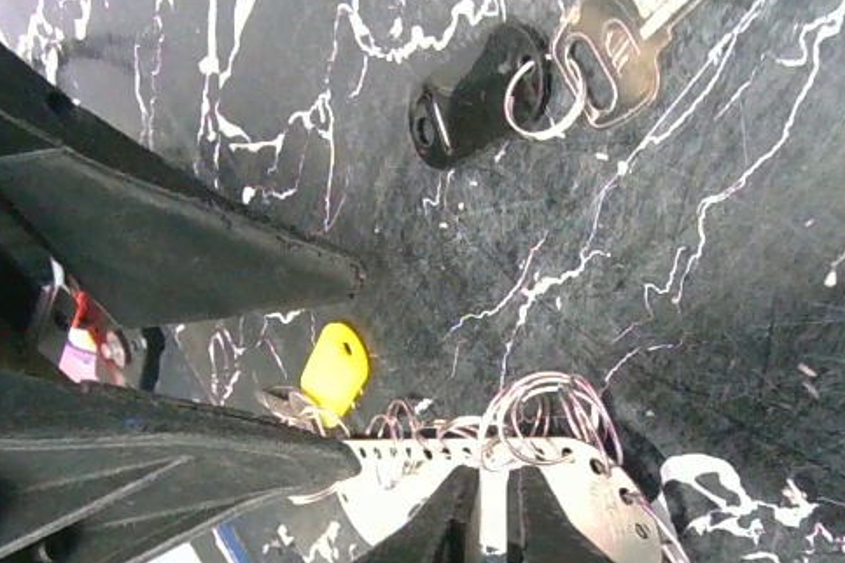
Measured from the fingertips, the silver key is 90 mm away.
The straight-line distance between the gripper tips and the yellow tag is 117 mm.
